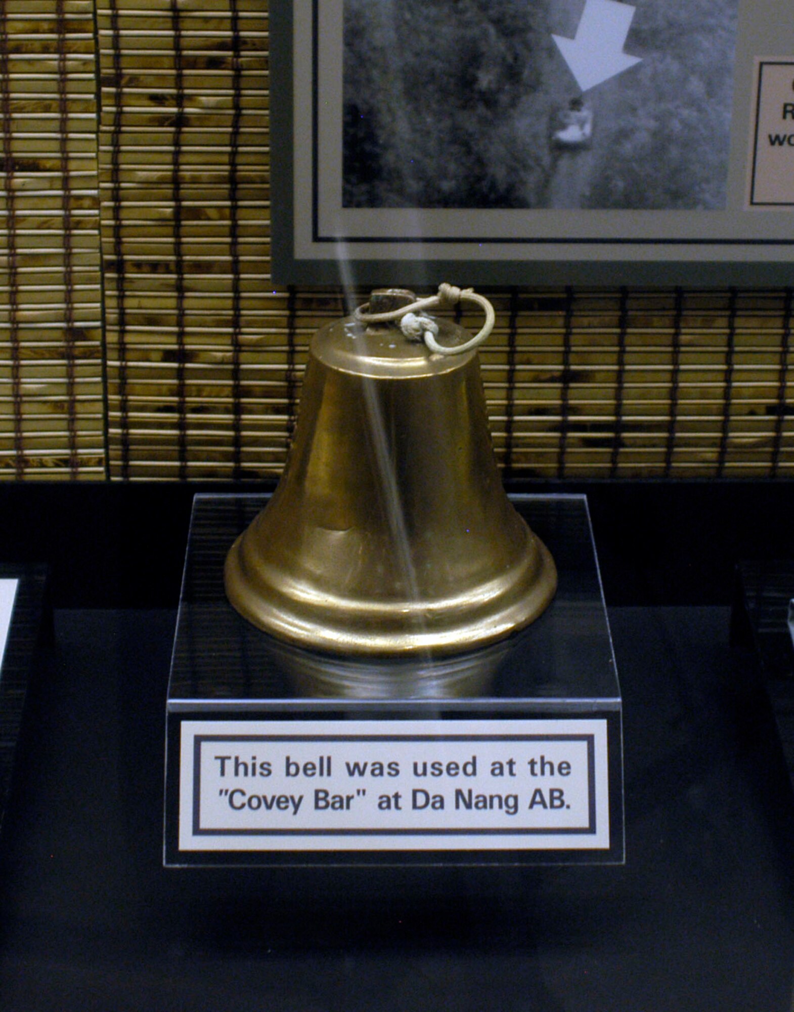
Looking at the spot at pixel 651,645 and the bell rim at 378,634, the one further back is the spot at pixel 651,645.
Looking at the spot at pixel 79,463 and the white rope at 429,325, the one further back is the spot at pixel 79,463.
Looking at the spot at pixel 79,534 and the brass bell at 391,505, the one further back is the spot at pixel 79,534.
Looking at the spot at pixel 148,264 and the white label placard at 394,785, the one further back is the spot at pixel 148,264.
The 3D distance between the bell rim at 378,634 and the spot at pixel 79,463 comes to 26.5 centimeters.
